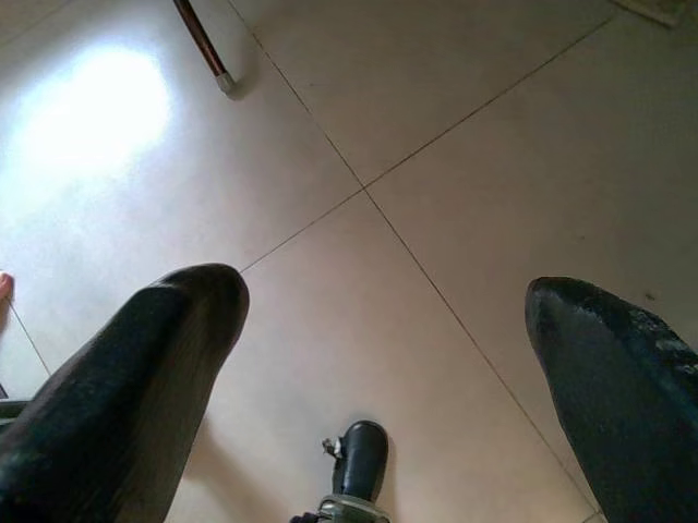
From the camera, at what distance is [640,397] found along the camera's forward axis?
0.208 ft

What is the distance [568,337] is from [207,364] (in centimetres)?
6.9

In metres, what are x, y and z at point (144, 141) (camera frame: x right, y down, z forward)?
(-0.334, -0.196, 0.733)

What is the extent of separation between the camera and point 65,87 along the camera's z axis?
76.7 centimetres

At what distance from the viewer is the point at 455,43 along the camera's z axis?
78.0 cm

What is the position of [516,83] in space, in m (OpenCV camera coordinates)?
(0.309, -0.312, 0.776)

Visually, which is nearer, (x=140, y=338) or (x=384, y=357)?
(x=140, y=338)

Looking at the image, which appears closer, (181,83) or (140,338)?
(140,338)

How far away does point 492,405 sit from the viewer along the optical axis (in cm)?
64.6

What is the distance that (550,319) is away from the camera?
0.089 m

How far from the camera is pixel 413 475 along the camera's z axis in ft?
2.080

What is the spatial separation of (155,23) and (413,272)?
2.060 ft

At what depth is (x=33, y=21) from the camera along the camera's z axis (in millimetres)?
804

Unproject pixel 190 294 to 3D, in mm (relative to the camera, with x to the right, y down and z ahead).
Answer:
(-26, 6, 75)

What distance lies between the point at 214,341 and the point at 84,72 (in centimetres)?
87.8

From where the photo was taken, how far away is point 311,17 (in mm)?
763

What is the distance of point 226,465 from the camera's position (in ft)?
2.126

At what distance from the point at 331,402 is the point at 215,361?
23.45 inches

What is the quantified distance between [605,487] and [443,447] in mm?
620

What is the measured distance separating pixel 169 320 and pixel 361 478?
0.582m
